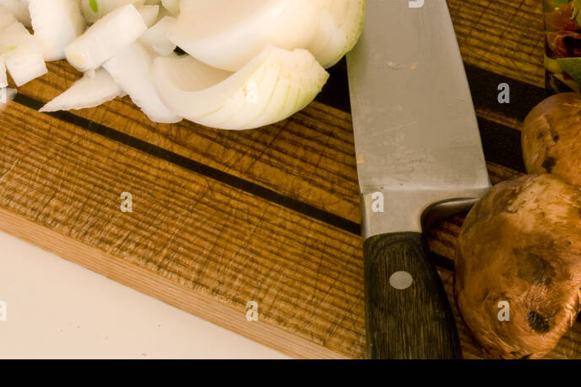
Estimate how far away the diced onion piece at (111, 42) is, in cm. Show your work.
Endpoints: (69, 63), (140, 14)
Actual span ≈ 3.2 cm
Span in the image = sqrt((140 - 69)^2 + (63 - 14)^2) = 86 px
Focal length ≈ 1690 px
Depth = focal length * actual span / span in the image = 1690 * 3.2 / 86 = 62.9 cm
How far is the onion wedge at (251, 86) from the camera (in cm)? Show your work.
Endpoints: (157, 92), (328, 77)
Actual span ≈ 6.0 cm
Span in the image = sqrt((328 - 157)^2 + (92 - 77)^2) = 172 px
Depth = focal length * actual span / span in the image = 1690 * 6.0 / 172 = 59.0 cm
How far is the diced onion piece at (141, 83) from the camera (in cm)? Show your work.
Endpoints: (120, 51), (177, 122)
Actual span ≈ 3.4 cm
Span in the image = sqrt((177 - 120)^2 + (122 - 51)^2) = 91 px
Depth = focal length * actual span / span in the image = 1690 * 3.4 / 91 = 63.1 cm
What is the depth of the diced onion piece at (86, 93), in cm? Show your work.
Endpoints: (41, 111), (111, 76)
Actual span ≈ 2.9 cm
Span in the image = sqrt((111 - 41)^2 + (111 - 76)^2) = 78 px
Depth = focal length * actual span / span in the image = 1690 * 2.9 / 78 = 62.8 cm
